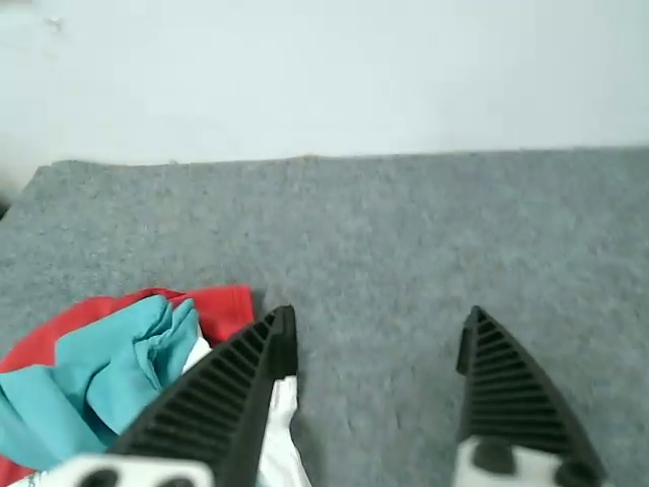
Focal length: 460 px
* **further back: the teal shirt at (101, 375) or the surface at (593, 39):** the surface at (593, 39)
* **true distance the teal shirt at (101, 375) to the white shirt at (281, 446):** 134 millimetres
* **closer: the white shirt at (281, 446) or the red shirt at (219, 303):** the white shirt
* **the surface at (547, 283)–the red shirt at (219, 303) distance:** 301 millimetres
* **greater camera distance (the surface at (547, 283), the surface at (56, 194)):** the surface at (56, 194)
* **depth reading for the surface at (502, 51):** 464 millimetres
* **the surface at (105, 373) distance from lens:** 306 millimetres
